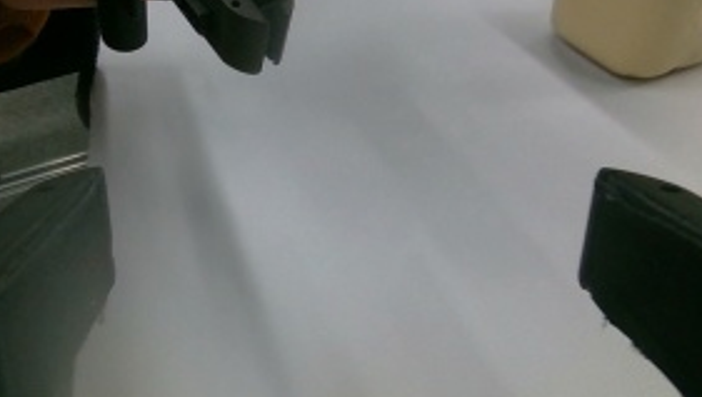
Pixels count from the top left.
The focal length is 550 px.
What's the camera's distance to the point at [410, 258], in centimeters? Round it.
25 centimeters
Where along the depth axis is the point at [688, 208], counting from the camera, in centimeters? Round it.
8 centimeters
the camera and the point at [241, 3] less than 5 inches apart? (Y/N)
N
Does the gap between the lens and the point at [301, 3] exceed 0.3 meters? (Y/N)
Y
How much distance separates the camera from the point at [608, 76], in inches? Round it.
13 inches
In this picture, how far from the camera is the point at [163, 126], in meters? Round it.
0.33 meters
